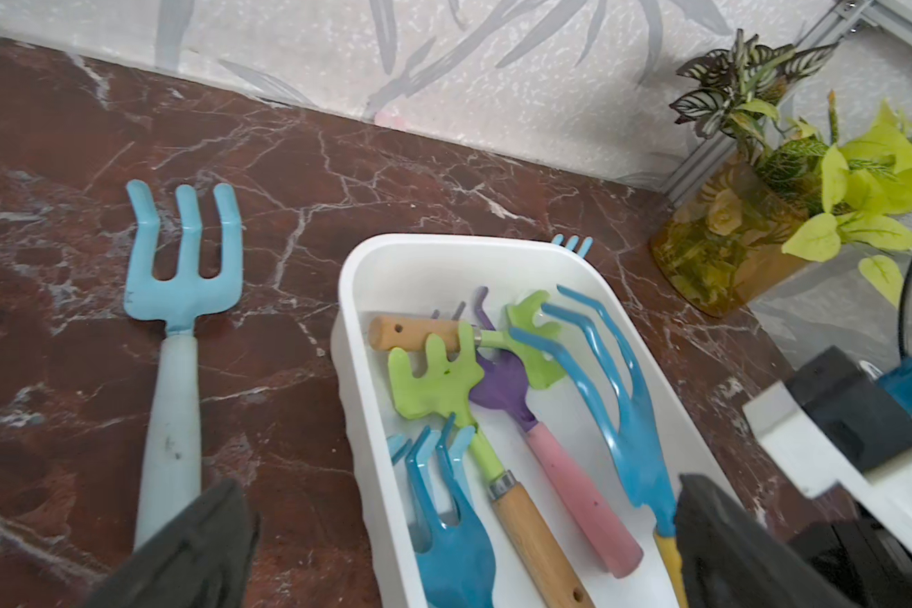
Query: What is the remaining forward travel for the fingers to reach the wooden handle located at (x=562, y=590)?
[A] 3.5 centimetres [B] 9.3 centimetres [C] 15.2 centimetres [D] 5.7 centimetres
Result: [B] 9.3 centimetres
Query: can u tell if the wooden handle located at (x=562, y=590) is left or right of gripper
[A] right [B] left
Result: [A] right
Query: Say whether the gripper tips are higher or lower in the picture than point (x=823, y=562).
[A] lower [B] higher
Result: [B] higher
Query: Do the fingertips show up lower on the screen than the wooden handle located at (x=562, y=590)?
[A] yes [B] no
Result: [B] no
